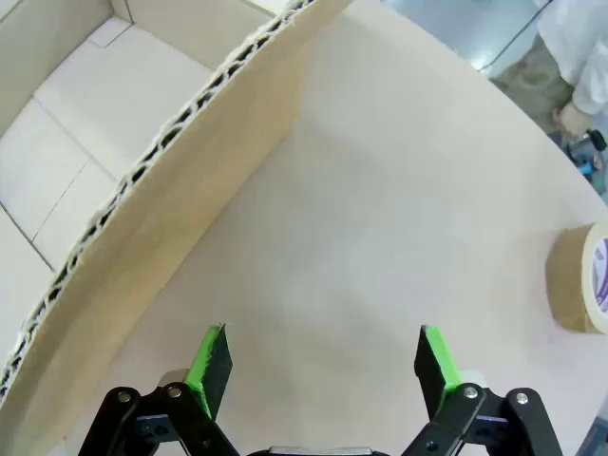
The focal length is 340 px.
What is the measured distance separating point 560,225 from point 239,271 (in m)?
0.32

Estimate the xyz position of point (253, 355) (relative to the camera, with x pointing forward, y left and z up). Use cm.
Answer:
(24.3, 3.8, -8.8)

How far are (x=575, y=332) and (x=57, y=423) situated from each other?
46.9cm

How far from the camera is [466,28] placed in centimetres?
143.7

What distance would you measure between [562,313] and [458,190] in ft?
0.54

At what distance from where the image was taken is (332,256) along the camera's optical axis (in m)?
0.26

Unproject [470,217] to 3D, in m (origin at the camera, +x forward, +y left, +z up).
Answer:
(0.281, -0.145, 0.017)

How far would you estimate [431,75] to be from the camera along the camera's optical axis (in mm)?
301

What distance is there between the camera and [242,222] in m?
0.26

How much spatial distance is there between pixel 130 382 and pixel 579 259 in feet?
1.29

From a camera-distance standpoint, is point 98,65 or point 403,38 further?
point 403,38

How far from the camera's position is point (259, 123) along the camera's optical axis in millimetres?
193

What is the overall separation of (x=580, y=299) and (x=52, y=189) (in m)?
0.48

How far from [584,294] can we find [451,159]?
6.96 inches

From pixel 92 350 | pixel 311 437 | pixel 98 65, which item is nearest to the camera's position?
pixel 92 350

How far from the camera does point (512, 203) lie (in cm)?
28.9

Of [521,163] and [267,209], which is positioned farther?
[521,163]

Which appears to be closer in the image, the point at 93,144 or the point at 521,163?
the point at 93,144

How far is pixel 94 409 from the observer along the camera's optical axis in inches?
8.62

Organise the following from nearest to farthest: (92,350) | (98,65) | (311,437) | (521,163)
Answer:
1. (92,350)
2. (311,437)
3. (98,65)
4. (521,163)

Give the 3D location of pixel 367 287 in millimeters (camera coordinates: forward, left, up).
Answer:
(261, -47, -39)

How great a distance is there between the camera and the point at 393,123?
28.6cm

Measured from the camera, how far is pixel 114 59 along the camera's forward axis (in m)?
0.27
